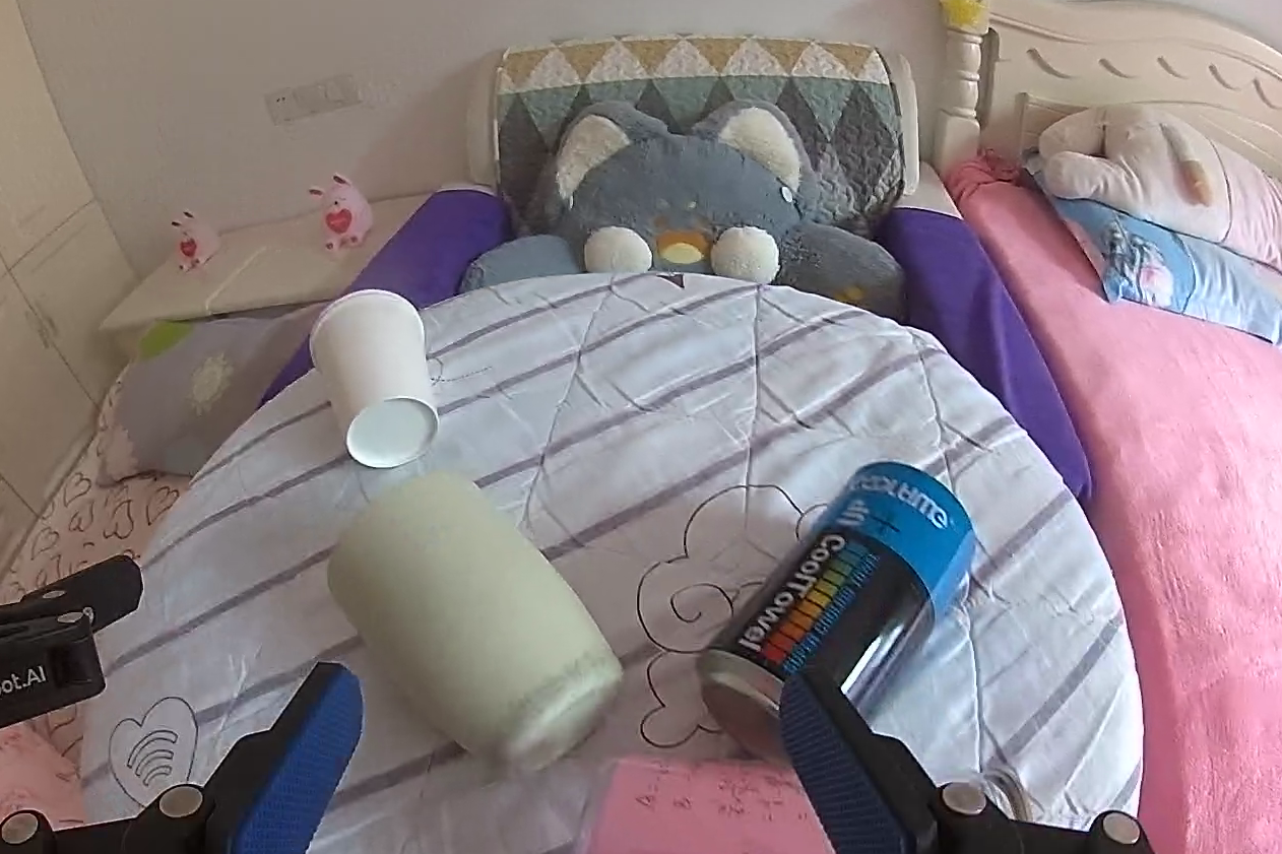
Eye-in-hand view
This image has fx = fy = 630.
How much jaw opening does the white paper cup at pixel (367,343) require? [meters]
0.059 m.

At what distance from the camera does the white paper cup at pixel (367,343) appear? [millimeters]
334 mm.

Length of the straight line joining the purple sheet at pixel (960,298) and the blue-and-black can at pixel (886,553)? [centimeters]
61.6 cm.

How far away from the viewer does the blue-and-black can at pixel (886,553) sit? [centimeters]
19.7 cm.

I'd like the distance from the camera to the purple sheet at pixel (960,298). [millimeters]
616 mm.

